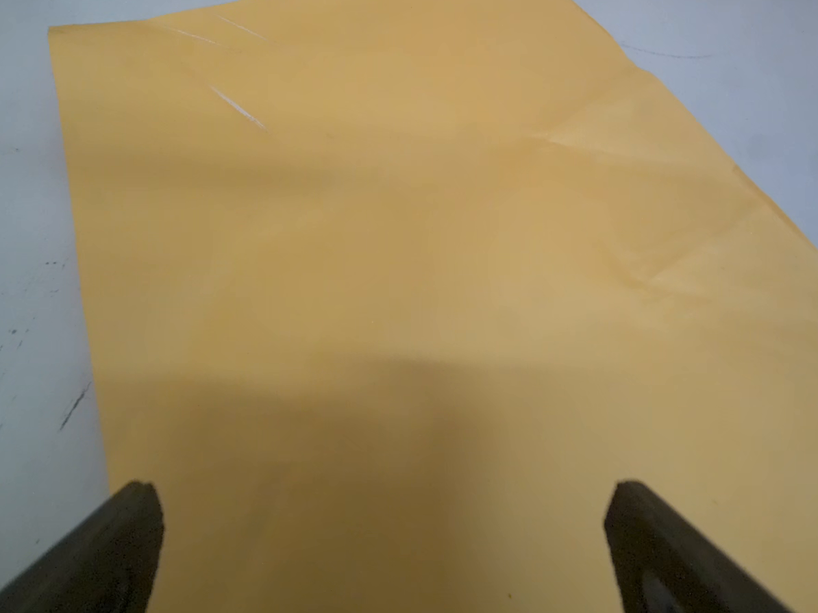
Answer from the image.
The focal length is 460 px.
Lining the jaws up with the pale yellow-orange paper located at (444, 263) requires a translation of 2.4 cm to the right and 0.2 cm up.
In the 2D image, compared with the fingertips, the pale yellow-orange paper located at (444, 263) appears higher.
